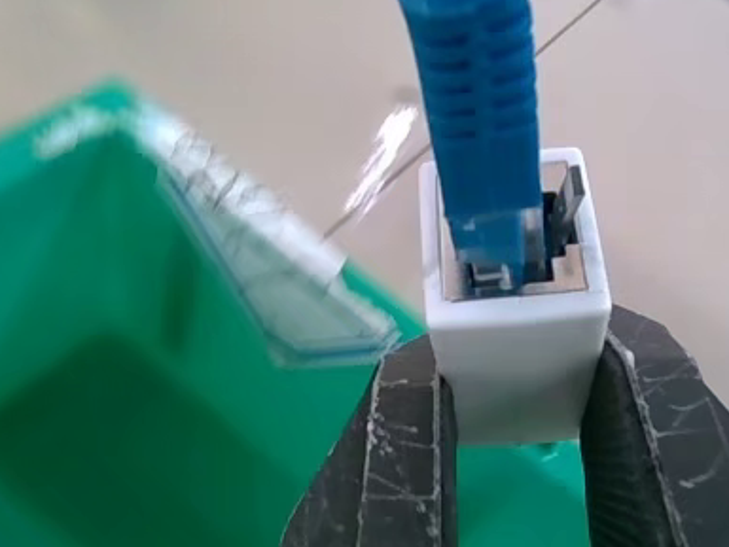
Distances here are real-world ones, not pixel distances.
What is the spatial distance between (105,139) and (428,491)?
12.9 cm

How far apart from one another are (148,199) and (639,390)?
0.13 meters

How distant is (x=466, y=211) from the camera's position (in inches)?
2.86

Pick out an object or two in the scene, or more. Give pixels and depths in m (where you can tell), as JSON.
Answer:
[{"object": "bright-blue cable", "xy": [464, 19]}, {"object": "white coupler", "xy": [517, 349], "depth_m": 0.078}]

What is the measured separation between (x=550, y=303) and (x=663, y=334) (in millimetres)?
17

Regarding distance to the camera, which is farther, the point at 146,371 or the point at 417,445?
the point at 146,371

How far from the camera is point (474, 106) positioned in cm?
6.8

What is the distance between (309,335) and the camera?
168 mm

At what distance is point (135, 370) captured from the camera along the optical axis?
20.9 cm

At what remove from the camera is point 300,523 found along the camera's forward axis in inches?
2.52

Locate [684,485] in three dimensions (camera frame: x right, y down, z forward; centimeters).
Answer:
(2.7, 1.8, 6.0)

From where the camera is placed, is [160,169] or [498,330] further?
[160,169]

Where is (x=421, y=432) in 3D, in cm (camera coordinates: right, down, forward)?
(0.6, 1.5, 7.2)

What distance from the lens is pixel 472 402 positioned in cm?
8.6

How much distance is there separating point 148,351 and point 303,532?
6.19 inches

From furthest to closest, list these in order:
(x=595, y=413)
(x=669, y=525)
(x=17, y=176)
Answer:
1. (x=17, y=176)
2. (x=595, y=413)
3. (x=669, y=525)

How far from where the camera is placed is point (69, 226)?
18.0 cm

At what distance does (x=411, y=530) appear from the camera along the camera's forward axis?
61 mm
